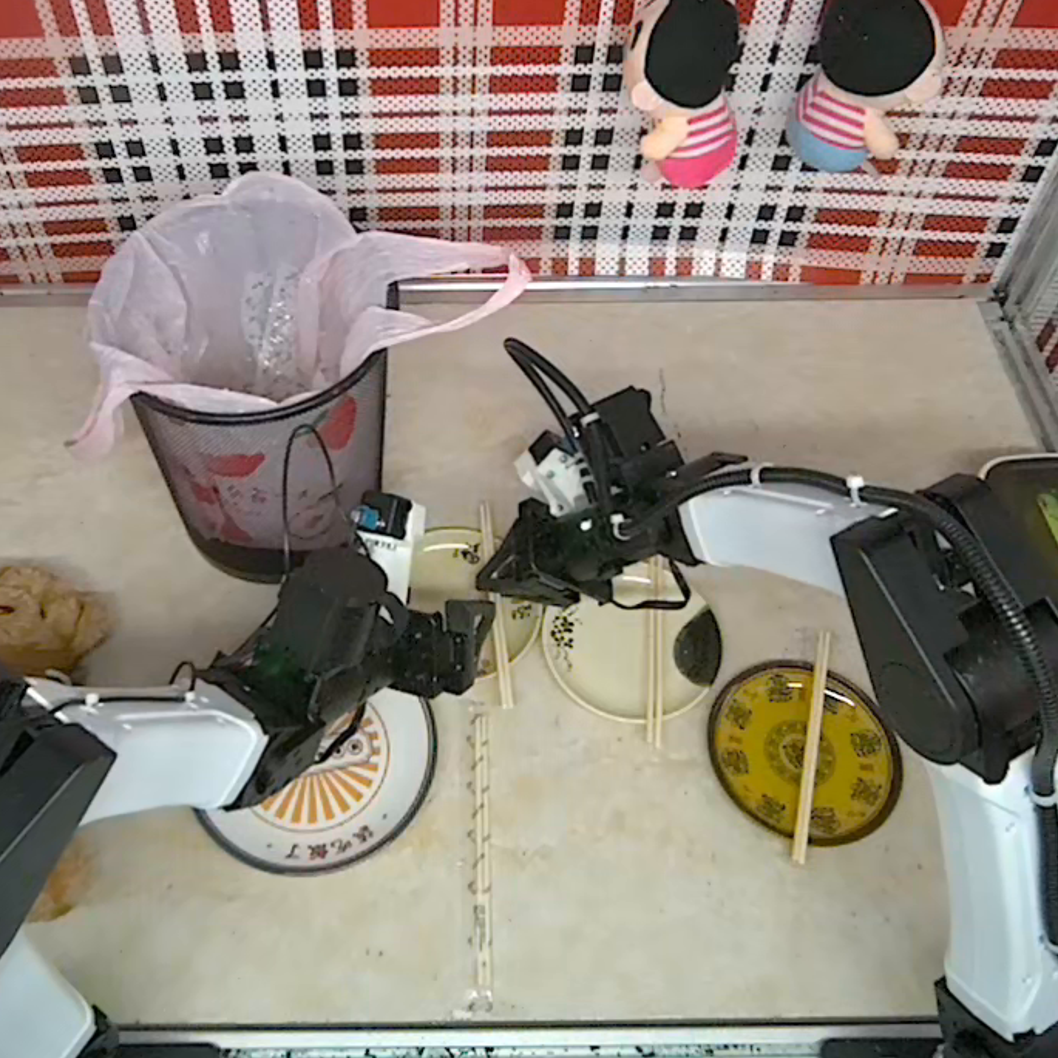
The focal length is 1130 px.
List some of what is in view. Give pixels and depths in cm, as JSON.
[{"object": "pink plastic bin liner", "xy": [232, 291], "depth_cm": 96.7}, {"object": "doll with striped shirt", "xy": [837, 125], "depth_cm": 100.7}, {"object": "doll with pink dress", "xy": [692, 142], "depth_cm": 100.5}]
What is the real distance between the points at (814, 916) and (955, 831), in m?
0.262
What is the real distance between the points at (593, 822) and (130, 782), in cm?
44.3
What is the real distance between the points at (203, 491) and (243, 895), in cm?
30.4
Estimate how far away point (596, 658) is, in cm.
94.9
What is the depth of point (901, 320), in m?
1.212
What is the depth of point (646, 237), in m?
1.266
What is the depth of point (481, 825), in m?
0.868
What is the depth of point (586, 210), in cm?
123.4
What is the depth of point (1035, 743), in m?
0.583
